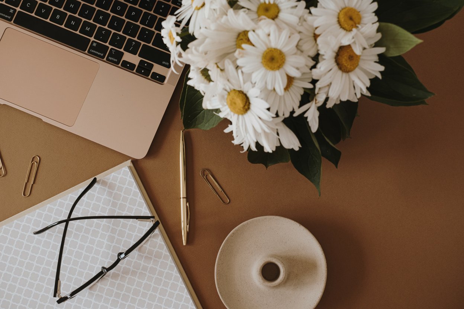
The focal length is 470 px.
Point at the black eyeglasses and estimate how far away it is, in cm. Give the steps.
Location: (103, 269)
Endpoints: (53, 290), (151, 215)
Span in the image = √((151 - 53)² + (290 - 215)²) = 123 px
Physical span ≈ 14.1 cm
Distance from the camera = focal length · physical span / span in the image = 470 · 14.1 / 123 = 53.9 cm
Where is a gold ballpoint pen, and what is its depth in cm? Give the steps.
Location: (183, 194)
Endpoints: (181, 131), (185, 244)
Span in the image = √((185 - 181)² + (244 - 131)²) = 113 px
Physical span ≈ 13.3 cm
Distance from the camera = focal length · physical span / span in the image = 470 · 13.3 / 113 = 55.3 cm
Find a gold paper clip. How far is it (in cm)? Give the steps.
Location: (32, 177)
Endpoints: (25, 197), (36, 155)
Span in the image = √((36 - 25)² + (197 - 155)²) = 43 px
Physical span ≈ 5.2 cm
Distance from the camera = focal length · physical span / span in the image = 470 · 5.2 / 43 = 56.8 cm
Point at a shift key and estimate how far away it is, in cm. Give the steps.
Location: (155, 56)
Endpoints: (140, 49), (170, 62)
Span in the image = √((170 - 140)² + (62 - 49)²) = 33 px
Physical span ≈ 3.9 cm
Distance from the camera = focal length · physical span / span in the image = 470 · 3.9 / 33 = 55.5 cm
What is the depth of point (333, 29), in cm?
34.7
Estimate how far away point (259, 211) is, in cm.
55.7
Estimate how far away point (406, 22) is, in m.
0.387
